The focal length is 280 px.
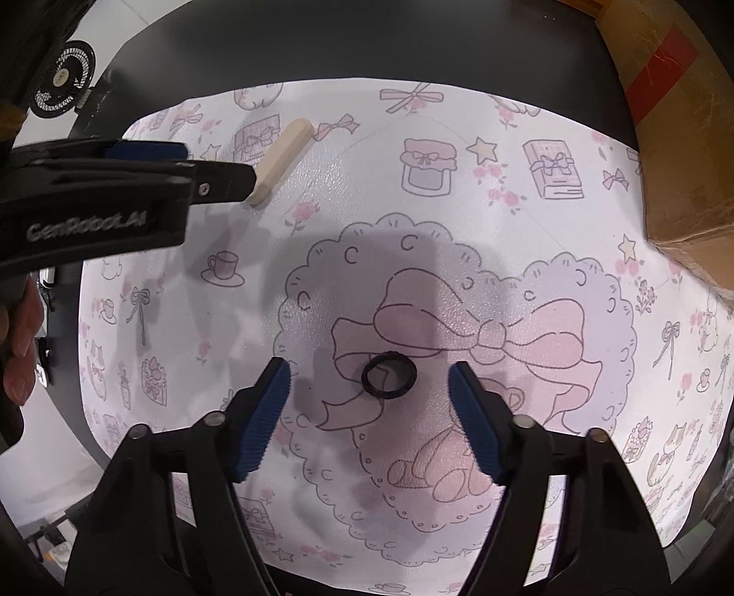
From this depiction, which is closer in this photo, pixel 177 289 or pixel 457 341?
pixel 457 341

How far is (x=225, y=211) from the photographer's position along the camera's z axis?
16.1 centimetres

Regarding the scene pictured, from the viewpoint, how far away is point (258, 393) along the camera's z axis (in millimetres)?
90

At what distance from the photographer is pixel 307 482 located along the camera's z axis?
0.145 metres

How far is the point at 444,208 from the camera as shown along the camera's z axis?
0.463 feet

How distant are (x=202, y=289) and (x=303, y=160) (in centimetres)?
10.3

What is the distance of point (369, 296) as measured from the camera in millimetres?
145

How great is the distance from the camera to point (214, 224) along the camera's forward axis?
0.530 ft

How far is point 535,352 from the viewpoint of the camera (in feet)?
0.428

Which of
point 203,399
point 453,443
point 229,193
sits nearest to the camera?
point 229,193

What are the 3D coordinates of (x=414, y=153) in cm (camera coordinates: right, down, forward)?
(2.6, -7.7, 14.5)

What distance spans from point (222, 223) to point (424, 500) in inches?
8.42

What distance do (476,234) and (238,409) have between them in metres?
0.134

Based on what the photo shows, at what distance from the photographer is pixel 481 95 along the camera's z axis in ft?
0.459

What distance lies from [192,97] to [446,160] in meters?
0.234

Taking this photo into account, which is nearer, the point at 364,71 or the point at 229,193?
the point at 229,193

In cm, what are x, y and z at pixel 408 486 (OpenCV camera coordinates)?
(2.4, 11.6, 13.6)
